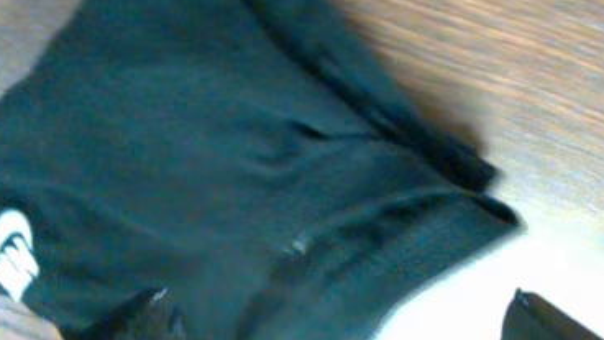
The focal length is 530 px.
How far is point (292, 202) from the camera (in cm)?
19.5
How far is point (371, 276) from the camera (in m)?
0.188
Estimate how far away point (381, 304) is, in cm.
19.0
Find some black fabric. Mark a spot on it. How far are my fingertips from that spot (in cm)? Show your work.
Where the fingertips would meet: pixel (338, 318), depth ≈ 9.5 cm
Black fabric: pixel (215, 158), depth ≈ 19.4 cm
Forward = object depth - fingertip depth = 19.4 - 9.5 = 9.9 cm
Right of the fingertips ≈ -4.5 cm
Down from the fingertips ≈ -2.2 cm
Distance = √(forward² + right² + down²) = √(9.9² + (-4.5)² + (-2.2)²) = 11.1 cm
